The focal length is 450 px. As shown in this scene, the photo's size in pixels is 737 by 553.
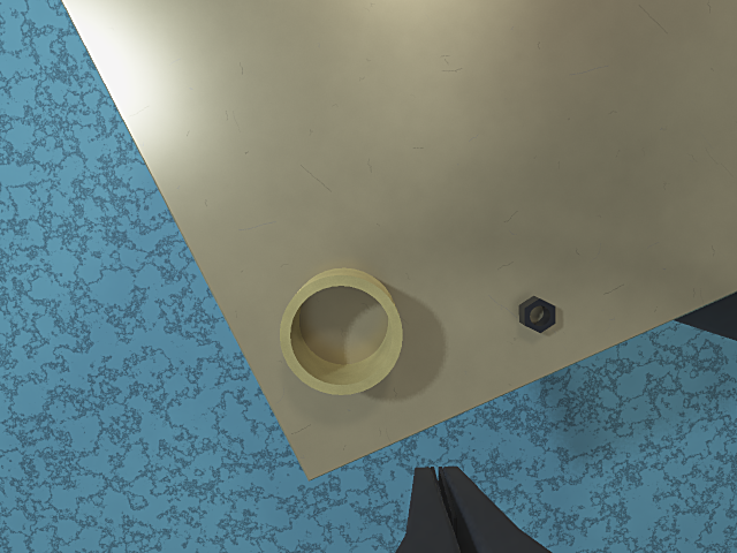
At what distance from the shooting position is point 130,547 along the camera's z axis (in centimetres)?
140.8

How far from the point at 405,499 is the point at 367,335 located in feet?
3.987

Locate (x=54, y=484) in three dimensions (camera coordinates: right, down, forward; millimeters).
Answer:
(-969, 642, 1377)

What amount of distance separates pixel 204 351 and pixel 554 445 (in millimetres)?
1111

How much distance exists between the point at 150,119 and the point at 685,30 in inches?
17.04

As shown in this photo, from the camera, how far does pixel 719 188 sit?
371 millimetres

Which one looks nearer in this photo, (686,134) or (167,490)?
(686,134)

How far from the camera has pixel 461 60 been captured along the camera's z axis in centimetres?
35.5

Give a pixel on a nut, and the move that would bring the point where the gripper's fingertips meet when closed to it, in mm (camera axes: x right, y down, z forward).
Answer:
(544, 320), offset (130, -17, 254)

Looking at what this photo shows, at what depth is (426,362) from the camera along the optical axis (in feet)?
1.267

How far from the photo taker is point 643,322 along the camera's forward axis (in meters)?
0.385

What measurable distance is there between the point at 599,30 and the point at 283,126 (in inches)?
10.32

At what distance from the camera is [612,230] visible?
14.73 inches

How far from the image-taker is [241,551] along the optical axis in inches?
55.74

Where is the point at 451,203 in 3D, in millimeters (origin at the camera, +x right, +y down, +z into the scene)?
(69, -61, 369)

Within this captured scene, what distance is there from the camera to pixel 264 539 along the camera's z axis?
1.412 metres

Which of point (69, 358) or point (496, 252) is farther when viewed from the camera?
point (69, 358)
